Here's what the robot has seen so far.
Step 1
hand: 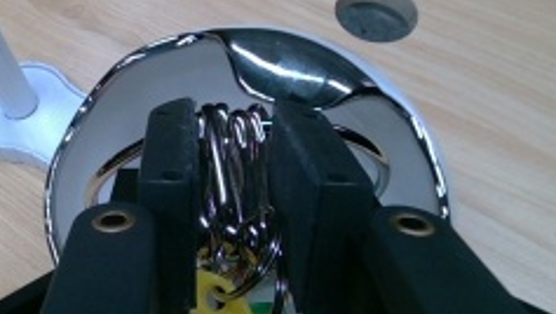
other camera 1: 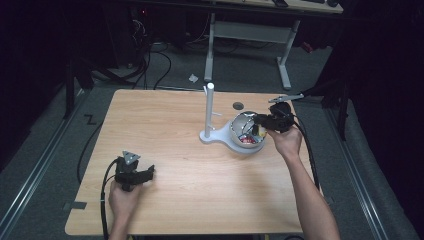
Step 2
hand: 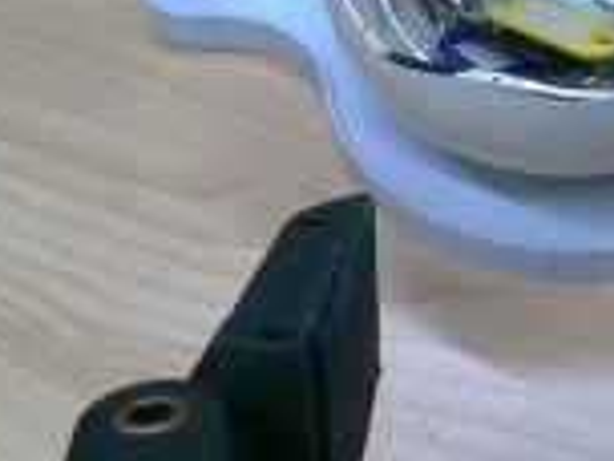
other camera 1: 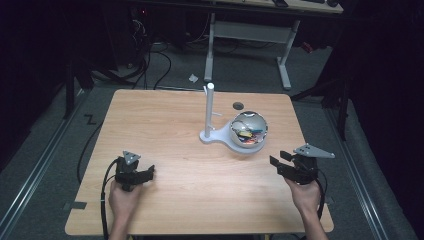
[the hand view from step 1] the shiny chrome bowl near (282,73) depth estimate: 160 mm
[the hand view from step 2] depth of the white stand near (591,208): 240 mm
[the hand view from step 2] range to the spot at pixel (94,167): 313 mm
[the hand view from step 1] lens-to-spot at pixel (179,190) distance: 77 mm
